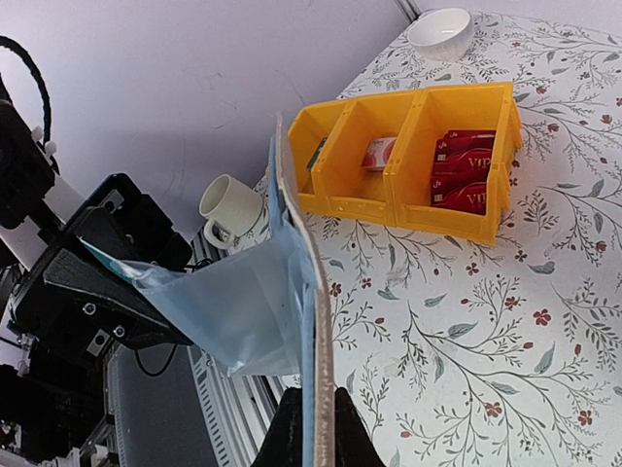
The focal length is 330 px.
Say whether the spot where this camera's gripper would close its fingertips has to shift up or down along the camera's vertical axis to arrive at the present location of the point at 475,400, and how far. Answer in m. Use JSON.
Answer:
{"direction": "down", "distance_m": 0.105}

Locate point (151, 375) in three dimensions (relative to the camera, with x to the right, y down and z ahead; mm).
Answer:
(-351, 311, 616)

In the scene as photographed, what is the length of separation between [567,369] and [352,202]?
31.0 cm

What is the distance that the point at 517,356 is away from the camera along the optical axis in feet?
0.821

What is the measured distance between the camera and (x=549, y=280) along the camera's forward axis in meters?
0.261

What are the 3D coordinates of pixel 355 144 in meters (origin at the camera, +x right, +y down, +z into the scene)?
(0.062, -0.127, 0.470)

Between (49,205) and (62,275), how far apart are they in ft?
0.153

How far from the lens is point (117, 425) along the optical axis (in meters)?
0.630

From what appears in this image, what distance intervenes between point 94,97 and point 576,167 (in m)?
0.774

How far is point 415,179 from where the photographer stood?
14.61 inches

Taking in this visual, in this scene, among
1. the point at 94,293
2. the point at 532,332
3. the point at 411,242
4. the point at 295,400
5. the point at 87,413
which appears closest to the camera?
the point at 295,400

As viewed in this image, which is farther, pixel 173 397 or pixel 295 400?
pixel 173 397

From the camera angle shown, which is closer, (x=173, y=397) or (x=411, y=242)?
(x=411, y=242)

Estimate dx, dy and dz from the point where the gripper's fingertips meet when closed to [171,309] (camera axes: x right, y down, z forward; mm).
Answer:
(-49, -26, 9)

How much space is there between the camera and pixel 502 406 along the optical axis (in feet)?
0.776

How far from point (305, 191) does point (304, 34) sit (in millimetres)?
358

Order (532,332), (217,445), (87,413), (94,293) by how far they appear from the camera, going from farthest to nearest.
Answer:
(87,413)
(217,445)
(532,332)
(94,293)

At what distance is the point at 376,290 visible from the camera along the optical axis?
38.7cm

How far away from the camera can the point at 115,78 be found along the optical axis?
511 mm

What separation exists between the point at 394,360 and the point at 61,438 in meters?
3.489

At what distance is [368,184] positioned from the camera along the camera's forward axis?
1.552 ft

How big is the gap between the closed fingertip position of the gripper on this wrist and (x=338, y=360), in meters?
0.298

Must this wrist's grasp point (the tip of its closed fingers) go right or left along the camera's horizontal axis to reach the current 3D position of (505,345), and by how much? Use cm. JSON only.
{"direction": "right", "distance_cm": 18.0}

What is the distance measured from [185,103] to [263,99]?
0.168 metres

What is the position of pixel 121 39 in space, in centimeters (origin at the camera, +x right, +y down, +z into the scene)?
(-35.8, -36.0, 47.8)

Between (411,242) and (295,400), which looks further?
(411,242)

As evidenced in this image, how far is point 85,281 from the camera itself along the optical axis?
0.372 feet
